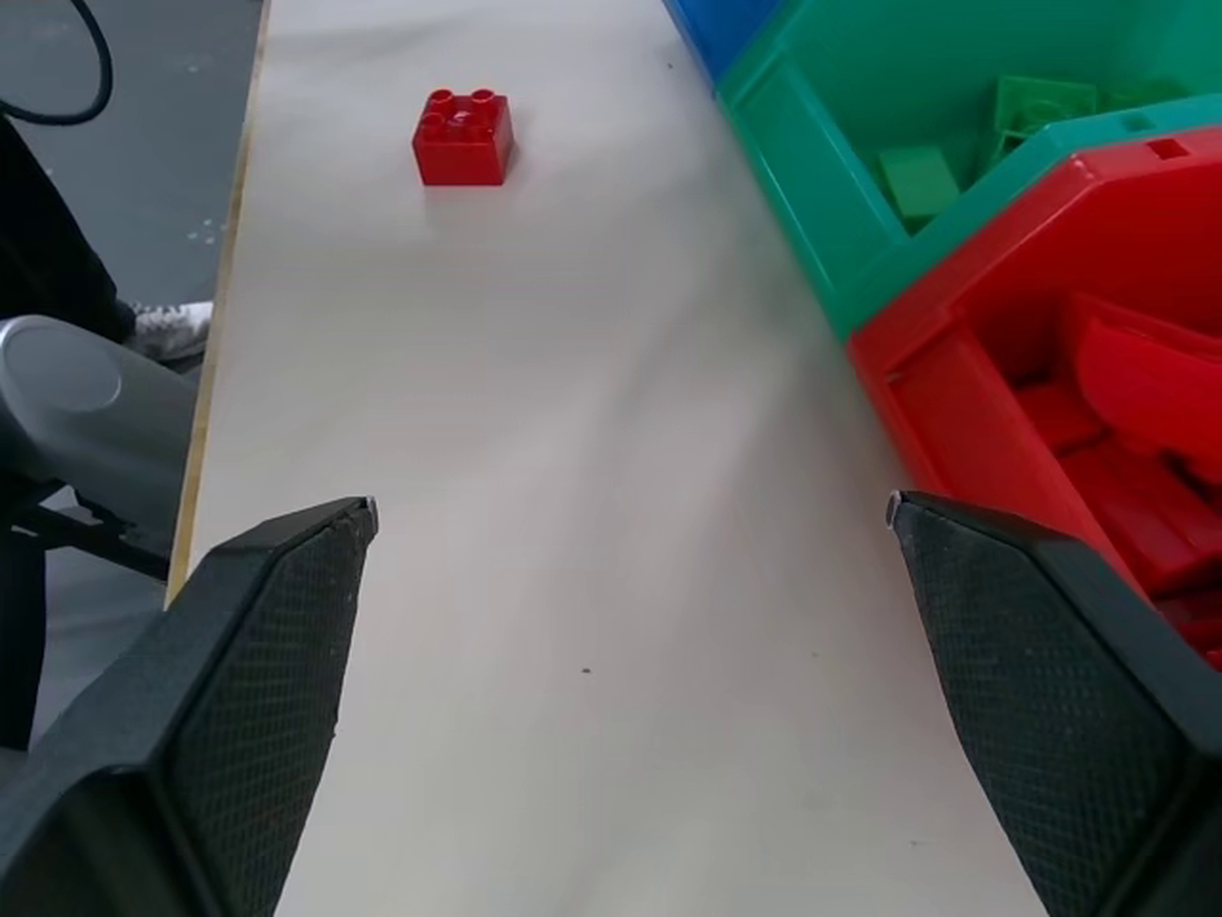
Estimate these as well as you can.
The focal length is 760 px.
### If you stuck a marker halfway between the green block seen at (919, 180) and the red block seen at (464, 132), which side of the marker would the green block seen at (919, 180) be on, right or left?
right

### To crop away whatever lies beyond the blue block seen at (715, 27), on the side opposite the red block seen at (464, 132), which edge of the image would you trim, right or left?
right

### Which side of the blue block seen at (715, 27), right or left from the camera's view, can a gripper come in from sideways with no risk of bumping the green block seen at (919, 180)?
left

